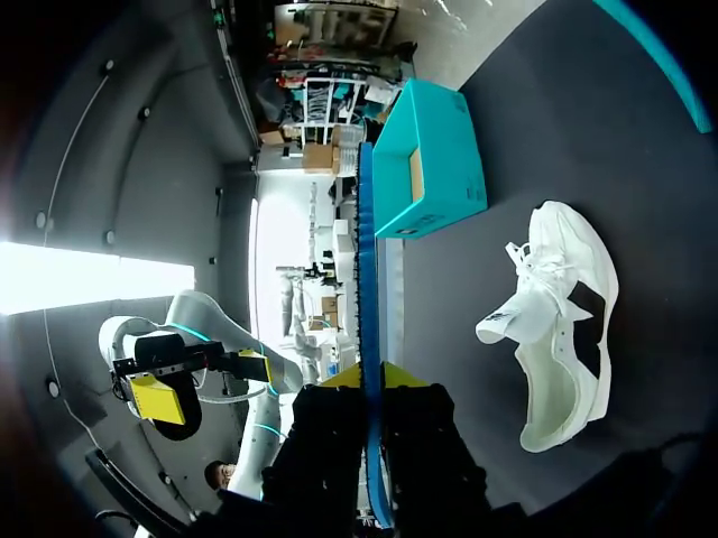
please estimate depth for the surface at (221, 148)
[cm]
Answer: Roughly 337.7cm.
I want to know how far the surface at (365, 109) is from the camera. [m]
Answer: 3.012m.
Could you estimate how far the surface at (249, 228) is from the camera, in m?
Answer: Roughly 4.304m.
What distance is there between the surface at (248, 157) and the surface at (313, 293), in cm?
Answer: The distance is about 325.6cm.
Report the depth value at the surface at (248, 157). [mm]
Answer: I'd say 4046mm.
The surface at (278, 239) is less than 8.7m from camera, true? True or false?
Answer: true
